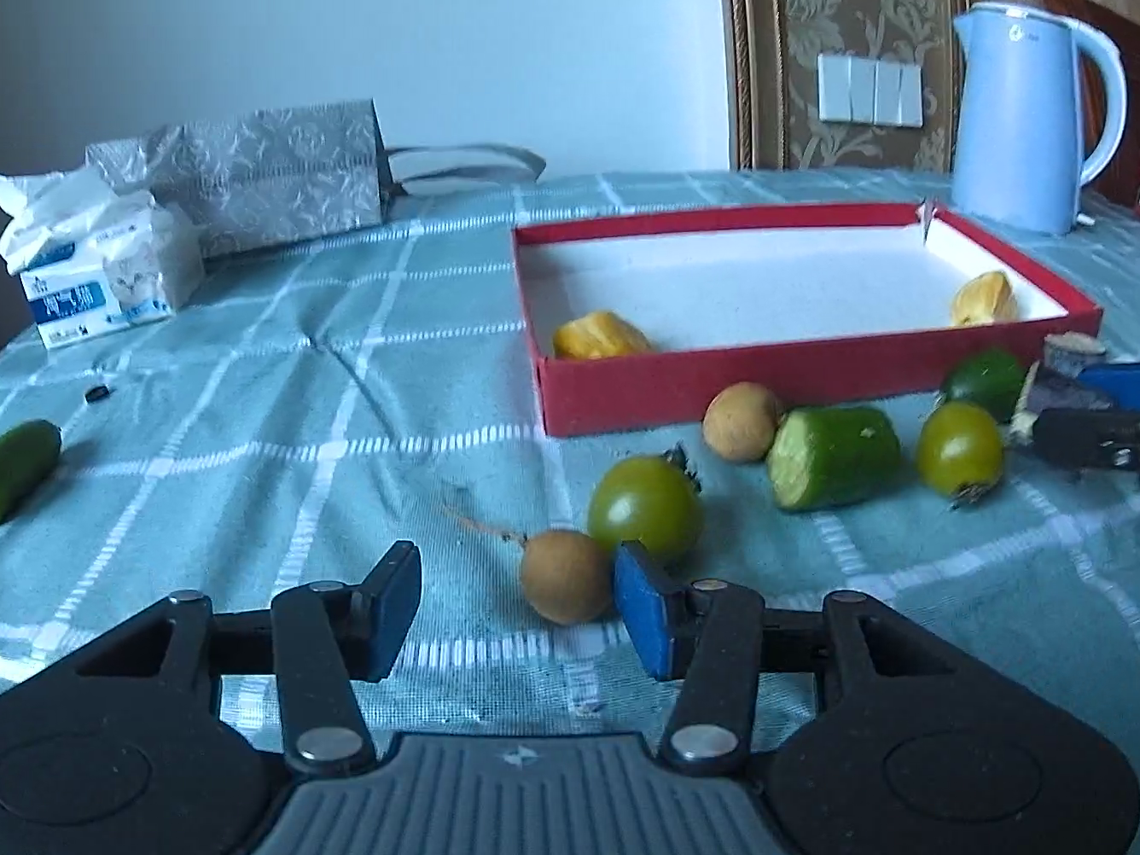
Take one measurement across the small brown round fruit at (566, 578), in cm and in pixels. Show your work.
Actual span ≈ 2.5 cm
Endpoints: (566, 530), (566, 624)
Apparent span = 624 - 530 = 94 px
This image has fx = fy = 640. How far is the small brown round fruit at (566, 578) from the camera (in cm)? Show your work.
Depth = focal length * actual span / apparent span = 640 * 2.5 / 94 = 17.0 cm
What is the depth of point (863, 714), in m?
0.059
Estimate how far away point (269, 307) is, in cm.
41.2
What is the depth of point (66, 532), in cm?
22.3
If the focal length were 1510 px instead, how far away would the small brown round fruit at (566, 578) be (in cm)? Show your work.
Depth = focal length * actual span / apparent span = 1510 * 2.5 / 94 = 40.2 cm
